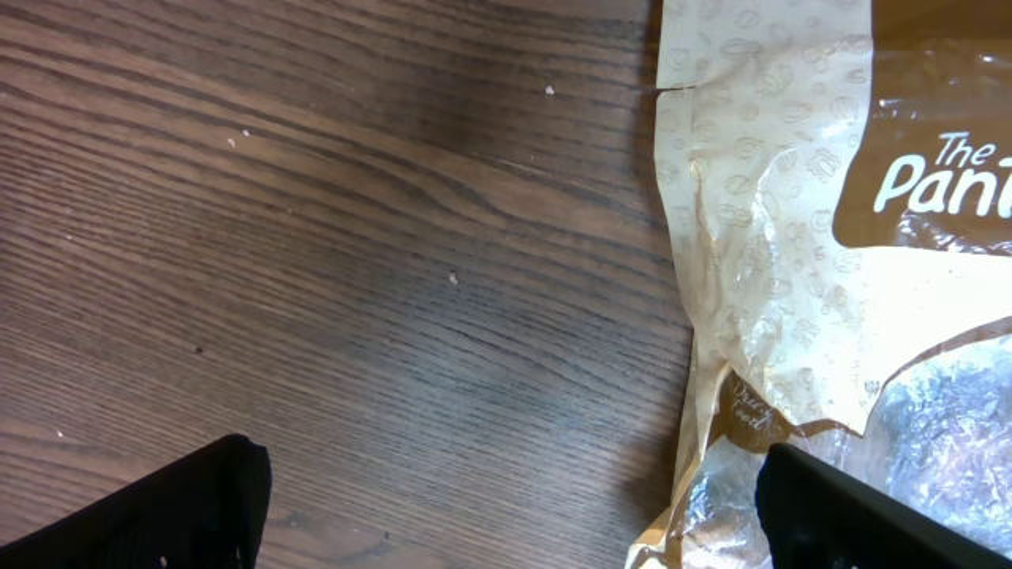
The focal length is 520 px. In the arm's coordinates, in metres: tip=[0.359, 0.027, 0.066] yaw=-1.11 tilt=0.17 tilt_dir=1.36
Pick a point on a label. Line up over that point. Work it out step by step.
Label: pixel (925, 198)
Where the gripper would land: (536, 313)
Error right in the image: about 0.088 m
Error up in the image: about 0.045 m
Image right, in the arm's axes = (cos(yaw), sin(yaw)) = (cos(-1.11), sin(-1.11)) = (0.445, -0.896)
Image up, in the arm's axes = (-sin(yaw), cos(yaw)) = (0.896, 0.445)
Move = error right * image right + error up * image up = 0.088 * (0.445, -0.896) + 0.045 * (0.896, 0.445) = (0.079, -0.059) m
Target = tip + move = (0.359, 0.027) + (0.079, -0.059) = (0.438, -0.032) m
Length of the move = sqrt(0.079^2 + (-0.059)^2) = 0.099 m
Lined up before moving (within 0.02 m)? 0.099 >= 0.02, so no
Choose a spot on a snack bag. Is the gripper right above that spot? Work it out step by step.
Snack bag: pixel (834, 109)
Where the gripper would land: (536, 313)
Error right in the image: about 0.065 m
Error up in the image: about 0.063 m
Image right, in the arm's axes = (cos(yaw), sin(yaw)) = (cos(-1.11), sin(-1.11)) = (0.445, -0.896)
Image up, in the arm's axes = (-sin(yaw), cos(yaw)) = (0.896, 0.445)
Move = error right * image right + error up * image up = 0.065 * (0.445, -0.896) + 0.063 * (0.896, 0.445) = (0.085, -0.030) m
Target = tip + move = (0.359, 0.027) + (0.085, -0.030) = (0.444, -0.003) m
Length of the move = sqrt(0.085^2 + (-0.030)^2) = 0.090 m
Lined up (within 0.02 m)? 0.090 >= 0.02, so no
